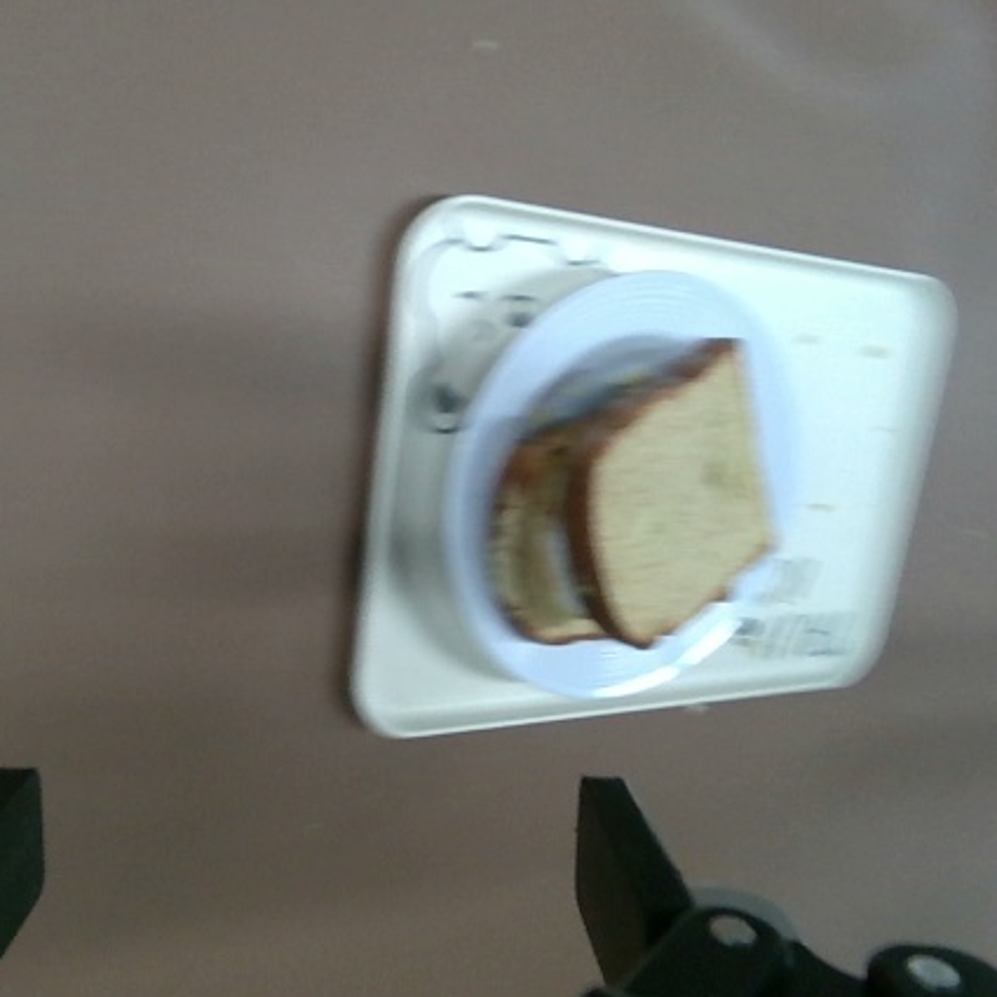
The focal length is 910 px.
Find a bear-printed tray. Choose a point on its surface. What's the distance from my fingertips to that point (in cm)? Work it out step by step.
Where the fingertips would meet: pixel (311, 820), depth ≈ 16.4 cm
Bear-printed tray: pixel (866, 468), depth ≈ 57.9 cm
Ahead = object depth - fingertip depth = 57.9 - 16.4 = 41.5 cm
Right of the fingertips ≈ 33.0 cm
Down from the fingertips ≈ -6.8 cm
Total distance = sqrt(ahead^2 + right^2 + down^2) = sqrt(41.5^2 + 33.0^2 + (-6.8)^2) = 53.5 cm
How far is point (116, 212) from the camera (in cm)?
36.6
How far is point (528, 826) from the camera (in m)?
0.529
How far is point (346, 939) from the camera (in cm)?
49.0
